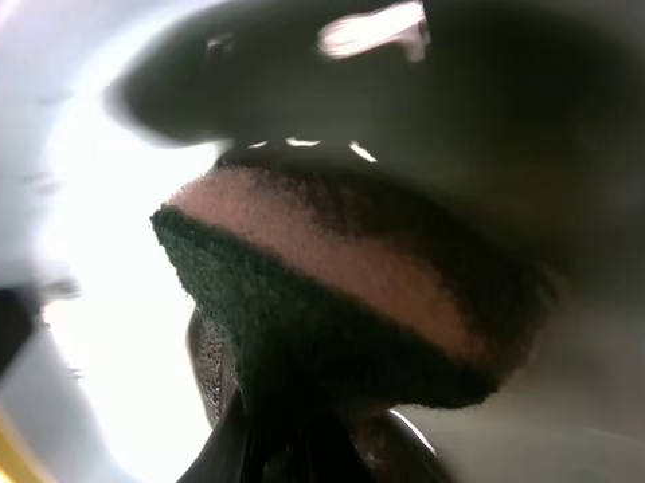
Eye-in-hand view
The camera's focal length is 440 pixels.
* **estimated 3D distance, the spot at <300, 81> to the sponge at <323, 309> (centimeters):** 3.6
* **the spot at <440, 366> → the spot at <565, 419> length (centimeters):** 3.8
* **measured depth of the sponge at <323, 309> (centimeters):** 6.6
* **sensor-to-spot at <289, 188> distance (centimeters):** 7.1
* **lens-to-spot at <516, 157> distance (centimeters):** 6.6
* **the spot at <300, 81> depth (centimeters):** 7.0
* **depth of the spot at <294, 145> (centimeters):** 7.5
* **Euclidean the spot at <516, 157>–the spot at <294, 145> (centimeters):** 3.4
